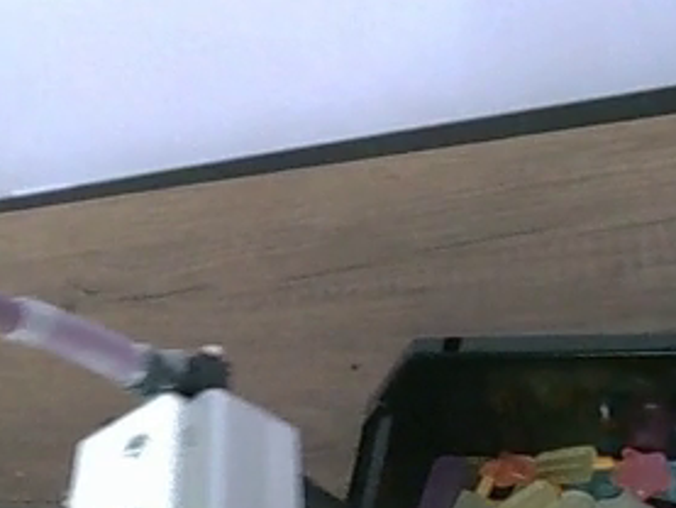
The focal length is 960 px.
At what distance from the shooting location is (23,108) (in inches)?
26.00

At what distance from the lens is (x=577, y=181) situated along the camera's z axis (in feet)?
1.621

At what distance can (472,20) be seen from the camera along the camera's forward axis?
529 millimetres

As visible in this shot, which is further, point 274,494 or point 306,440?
point 306,440

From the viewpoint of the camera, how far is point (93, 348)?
0.687ft

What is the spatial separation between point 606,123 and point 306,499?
308 mm

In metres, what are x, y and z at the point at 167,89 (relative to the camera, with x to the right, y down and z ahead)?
(-0.110, -0.105, 0.619)

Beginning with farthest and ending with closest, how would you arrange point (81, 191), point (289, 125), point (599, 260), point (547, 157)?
1. point (81, 191)
2. point (289, 125)
3. point (547, 157)
4. point (599, 260)

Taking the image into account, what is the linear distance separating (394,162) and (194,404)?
369 mm

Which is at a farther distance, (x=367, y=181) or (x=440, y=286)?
(x=367, y=181)

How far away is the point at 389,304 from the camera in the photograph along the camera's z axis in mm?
492

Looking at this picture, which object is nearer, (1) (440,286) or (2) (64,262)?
(1) (440,286)

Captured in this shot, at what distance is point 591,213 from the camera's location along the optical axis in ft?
1.563

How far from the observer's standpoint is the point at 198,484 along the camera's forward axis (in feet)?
0.635

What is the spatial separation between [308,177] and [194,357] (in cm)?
37.5

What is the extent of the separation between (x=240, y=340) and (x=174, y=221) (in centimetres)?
12.7

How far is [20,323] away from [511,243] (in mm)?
326

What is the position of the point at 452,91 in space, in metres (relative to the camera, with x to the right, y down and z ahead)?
(0.066, -0.093, 0.572)

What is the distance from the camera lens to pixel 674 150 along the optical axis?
482mm

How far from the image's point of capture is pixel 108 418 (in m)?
0.522

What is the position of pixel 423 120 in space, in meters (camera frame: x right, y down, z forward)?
(0.051, -0.080, 0.595)

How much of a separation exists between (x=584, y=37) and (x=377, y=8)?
4.39 inches

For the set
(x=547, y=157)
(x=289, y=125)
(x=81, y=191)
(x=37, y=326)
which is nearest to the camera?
(x=37, y=326)
